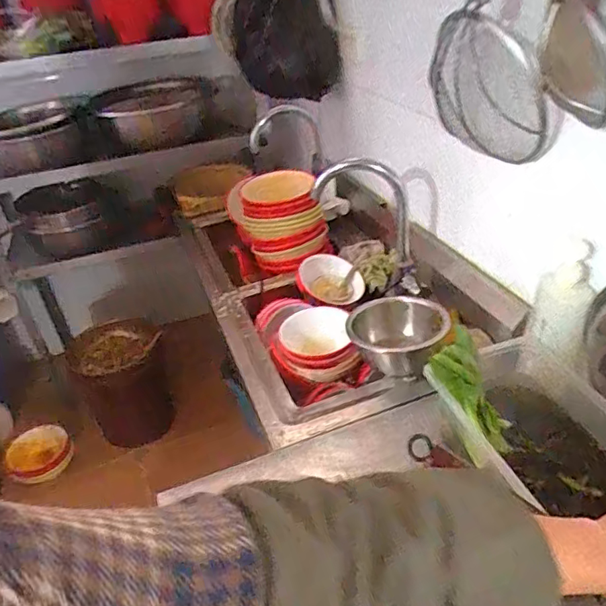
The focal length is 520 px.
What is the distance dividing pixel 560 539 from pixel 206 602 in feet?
0.896

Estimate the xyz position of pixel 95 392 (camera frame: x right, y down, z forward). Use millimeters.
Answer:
(-645, 277, 1605)

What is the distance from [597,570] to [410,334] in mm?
702

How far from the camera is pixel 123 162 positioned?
5.967ft

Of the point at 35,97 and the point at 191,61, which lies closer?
the point at 191,61

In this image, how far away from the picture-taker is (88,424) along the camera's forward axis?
1574 millimetres

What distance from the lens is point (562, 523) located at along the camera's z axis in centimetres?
39.2

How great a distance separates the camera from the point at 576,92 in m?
0.714

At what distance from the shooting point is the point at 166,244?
193.5cm

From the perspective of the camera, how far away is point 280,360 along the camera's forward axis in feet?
3.664

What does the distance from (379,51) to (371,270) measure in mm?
546

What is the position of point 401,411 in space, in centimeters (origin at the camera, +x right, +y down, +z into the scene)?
(17.3, 19.1, 90.6)

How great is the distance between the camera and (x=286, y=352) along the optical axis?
3.684 feet

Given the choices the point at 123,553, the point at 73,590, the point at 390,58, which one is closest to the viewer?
the point at 73,590

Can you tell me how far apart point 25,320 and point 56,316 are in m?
0.417

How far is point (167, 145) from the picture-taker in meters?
1.977

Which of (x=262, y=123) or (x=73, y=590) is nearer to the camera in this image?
(x=73, y=590)

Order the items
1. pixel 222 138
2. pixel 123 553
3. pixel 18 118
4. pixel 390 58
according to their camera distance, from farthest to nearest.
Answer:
pixel 222 138 → pixel 18 118 → pixel 390 58 → pixel 123 553

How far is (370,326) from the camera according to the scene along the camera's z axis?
3.581 ft

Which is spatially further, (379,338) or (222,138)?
(222,138)

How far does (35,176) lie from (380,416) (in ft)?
4.565

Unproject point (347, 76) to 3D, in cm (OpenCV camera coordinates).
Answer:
(11.8, -59.9, 136.3)

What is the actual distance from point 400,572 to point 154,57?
186.6cm
